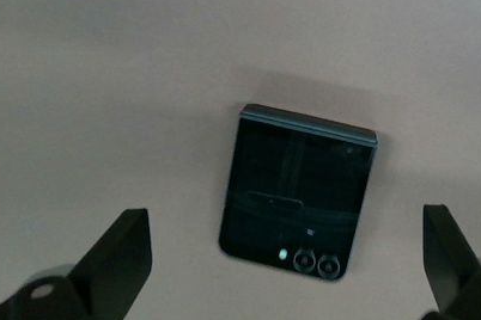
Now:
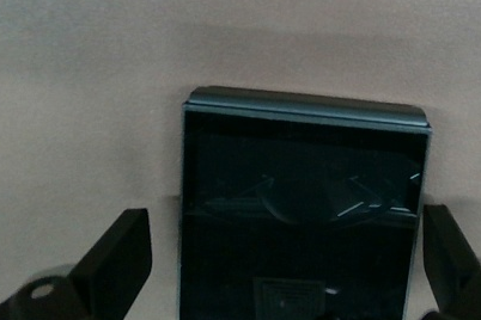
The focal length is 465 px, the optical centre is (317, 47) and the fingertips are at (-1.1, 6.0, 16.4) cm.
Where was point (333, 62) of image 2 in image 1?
[325, 98]
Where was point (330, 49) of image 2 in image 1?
[324, 90]
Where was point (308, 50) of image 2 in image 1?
[312, 89]
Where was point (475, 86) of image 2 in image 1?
[407, 122]
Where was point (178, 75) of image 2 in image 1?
[234, 95]
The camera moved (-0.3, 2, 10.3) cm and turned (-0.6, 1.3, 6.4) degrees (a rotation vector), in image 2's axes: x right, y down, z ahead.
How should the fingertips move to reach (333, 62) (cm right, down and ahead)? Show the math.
In image 1: (325, 98)
Lens distortion: small
With the camera's turn undone = (325, 98) rotated by (0.6, -1.3, -6.4) degrees = (320, 92)
Shift in y = 92 - 62 = 30 px
Pixels from centre = 92 - 47 = 45 px
Depth = (focal length * move down - pixels from centre * move ahead) / shift = (465 * 2 - 45 * 10.3) / 30 = (930 - 463.5) / 30 = 466.5 / 30 = 15.6 cm
Right of the camera = (x - centre x) * depth / focal length = (333 - 317) * 15.6 / 465 = 0.5 cm
Down from the camera = (y - centre y) * depth / focal length = (62 - 47) * 15.6 / 465 = 0.5 cm
Offset = (right, down, depth) - fingertips = (0.5, 0.5, 15.6) - (-1.1, 6.0, 16.4) = (1.6, -5.5, -0.8) cm
If I closed now, would that point be between the fingertips? no
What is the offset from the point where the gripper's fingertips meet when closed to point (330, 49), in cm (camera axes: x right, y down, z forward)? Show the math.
In image 1: (324, 90)
Lens distortion: small
With the camera's turn undone = (324, 90) rotated by (0.6, -1.3, -6.4) degrees = (318, 85)
Shift in y = 85 - 49 = 36 px
Pixels from centre = 85 - 47 = 38 px
Depth = (focal length * move down - pixels from centre * move ahead) / shift = (465 * 2 - 38 * 10.3) / 36 = (930 - 391.4) / 36 = 538.6 / 36 = 15.0 cm
Right of the camera = (x - centre x) * depth / focal length = (330 - 317) * 15.0 / 465 = 0.4 cm
Down from the camera = (y - centre y) * depth / focal length = (49 - 47) * 15.0 / 465 = 0.1 cm
Offset = (right, down, depth) - fingertips = (0.4, 0.1, 15.0) - (-1.1, 6.0, 16.4) = (1.5, -5.9, -1.4) cm
If I closed now, would that point be between the fingertips? no
